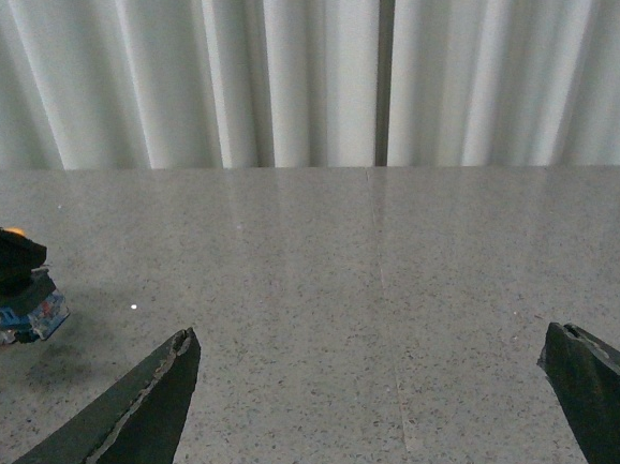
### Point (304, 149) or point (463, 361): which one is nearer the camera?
Point (463, 361).

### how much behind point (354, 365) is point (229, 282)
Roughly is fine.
Approx. 4 inches.

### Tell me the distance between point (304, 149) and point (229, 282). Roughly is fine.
Approx. 14 inches.

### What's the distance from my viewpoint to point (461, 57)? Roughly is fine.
Approx. 24 inches.

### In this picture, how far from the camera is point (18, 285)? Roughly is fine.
Approx. 12 inches.

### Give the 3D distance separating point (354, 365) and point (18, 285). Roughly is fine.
Approx. 10 inches.

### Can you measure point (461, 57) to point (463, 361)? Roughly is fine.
Approx. 19 inches.

